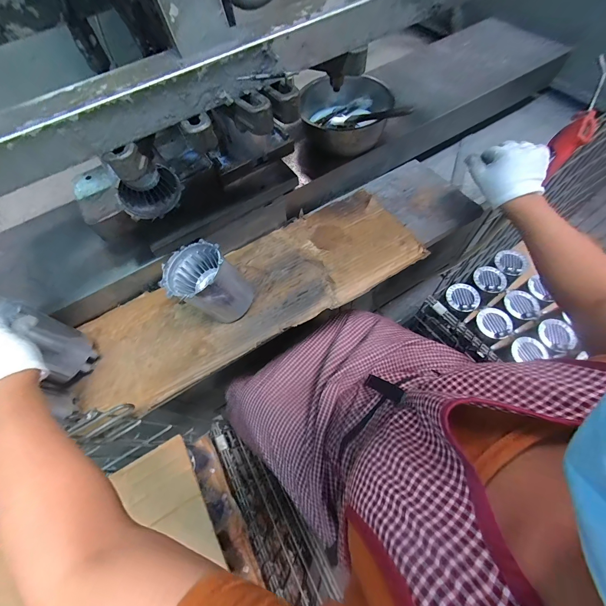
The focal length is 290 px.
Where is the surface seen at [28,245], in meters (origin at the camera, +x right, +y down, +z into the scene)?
(-0.566, -0.118, 0.596)

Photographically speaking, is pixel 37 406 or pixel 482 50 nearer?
pixel 37 406

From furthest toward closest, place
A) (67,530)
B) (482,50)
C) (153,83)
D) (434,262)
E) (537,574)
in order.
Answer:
(434,262)
(482,50)
(153,83)
(67,530)
(537,574)

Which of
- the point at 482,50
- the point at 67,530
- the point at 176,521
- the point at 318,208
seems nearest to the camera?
the point at 67,530

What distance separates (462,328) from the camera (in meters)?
0.779

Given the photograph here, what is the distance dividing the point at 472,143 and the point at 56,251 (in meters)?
1.011

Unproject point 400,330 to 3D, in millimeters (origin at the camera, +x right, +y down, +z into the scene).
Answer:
(212, 59, 631)

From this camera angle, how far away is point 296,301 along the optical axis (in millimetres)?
511

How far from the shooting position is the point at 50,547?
0.694ft

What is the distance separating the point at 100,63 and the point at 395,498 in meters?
0.613

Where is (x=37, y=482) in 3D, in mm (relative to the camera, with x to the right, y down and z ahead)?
(-224, 151, 243)

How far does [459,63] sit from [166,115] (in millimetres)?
771

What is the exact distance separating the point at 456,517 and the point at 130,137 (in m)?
0.427

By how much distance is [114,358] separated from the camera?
1.621 feet

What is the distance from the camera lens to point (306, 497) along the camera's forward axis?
0.485 metres

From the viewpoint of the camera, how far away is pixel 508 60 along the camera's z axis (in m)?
0.673

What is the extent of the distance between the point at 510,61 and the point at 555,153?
1.183 ft

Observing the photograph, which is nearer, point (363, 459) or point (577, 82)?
point (363, 459)

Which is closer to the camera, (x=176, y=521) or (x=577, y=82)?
(x=176, y=521)

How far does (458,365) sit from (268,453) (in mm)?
402

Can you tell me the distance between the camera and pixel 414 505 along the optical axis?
0.214 metres

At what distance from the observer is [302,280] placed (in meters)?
0.529

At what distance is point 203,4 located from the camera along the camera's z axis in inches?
10.60
